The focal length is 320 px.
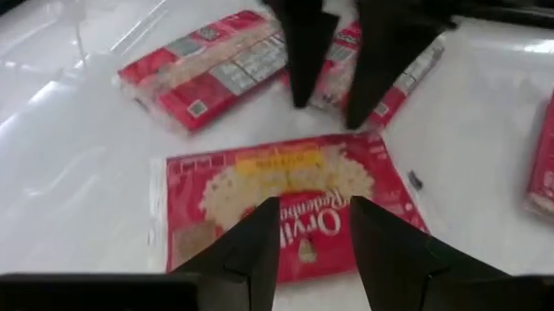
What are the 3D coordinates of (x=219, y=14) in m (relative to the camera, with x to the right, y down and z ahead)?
(-0.067, -0.167, 0.373)

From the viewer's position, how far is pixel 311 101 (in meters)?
0.275

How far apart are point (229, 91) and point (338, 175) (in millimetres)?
122

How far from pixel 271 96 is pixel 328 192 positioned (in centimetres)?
11.6

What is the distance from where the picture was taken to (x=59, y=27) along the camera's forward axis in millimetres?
346

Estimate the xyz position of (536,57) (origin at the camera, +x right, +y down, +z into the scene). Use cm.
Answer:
(28.9, -11.0, 34.0)

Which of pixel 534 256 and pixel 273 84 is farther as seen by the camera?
pixel 273 84

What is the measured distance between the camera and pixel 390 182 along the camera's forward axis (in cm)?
21.8

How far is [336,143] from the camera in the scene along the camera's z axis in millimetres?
237

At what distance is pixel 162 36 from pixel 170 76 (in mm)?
90

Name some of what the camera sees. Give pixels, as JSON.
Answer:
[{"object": "bag", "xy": [284, 201]}]

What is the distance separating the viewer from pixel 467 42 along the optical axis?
35.4 centimetres

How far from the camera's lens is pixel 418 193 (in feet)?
0.742

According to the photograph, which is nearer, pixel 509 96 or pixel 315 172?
pixel 315 172

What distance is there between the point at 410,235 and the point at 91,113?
0.904ft

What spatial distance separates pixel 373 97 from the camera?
0.603ft

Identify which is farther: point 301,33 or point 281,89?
point 281,89

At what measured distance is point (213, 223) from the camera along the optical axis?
19.7 centimetres
